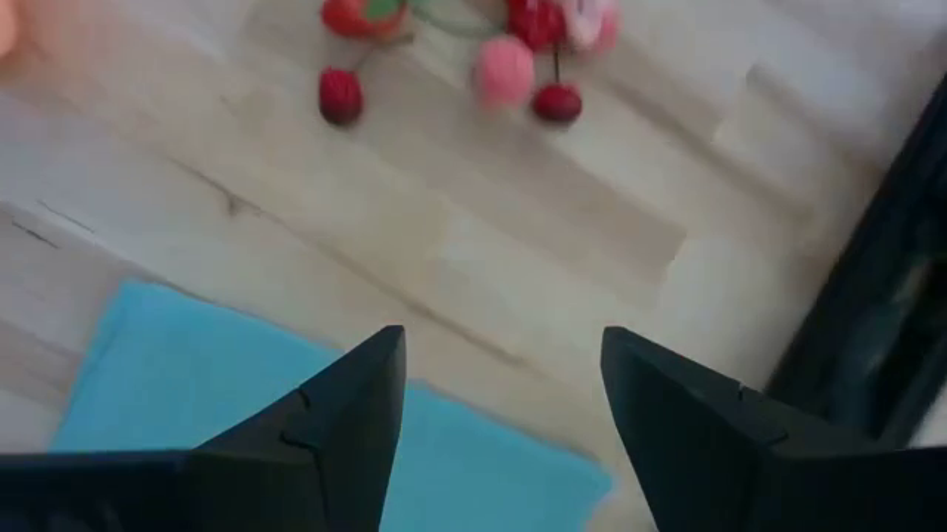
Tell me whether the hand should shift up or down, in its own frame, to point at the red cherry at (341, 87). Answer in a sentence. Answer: In the tool frame, pointing straight at the red cherry at (341, 87) requires the gripper to move up.
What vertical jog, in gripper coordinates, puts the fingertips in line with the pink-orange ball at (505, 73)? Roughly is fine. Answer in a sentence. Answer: In the gripper frame, the vertical correction needed to align with the pink-orange ball at (505, 73) is 6 cm up.
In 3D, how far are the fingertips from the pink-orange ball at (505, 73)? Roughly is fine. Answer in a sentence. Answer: The separation between the fingertips and the pink-orange ball at (505, 73) measures 13 cm.
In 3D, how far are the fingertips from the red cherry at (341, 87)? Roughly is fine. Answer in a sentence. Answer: The separation between the fingertips and the red cherry at (341, 87) measures 13 cm.
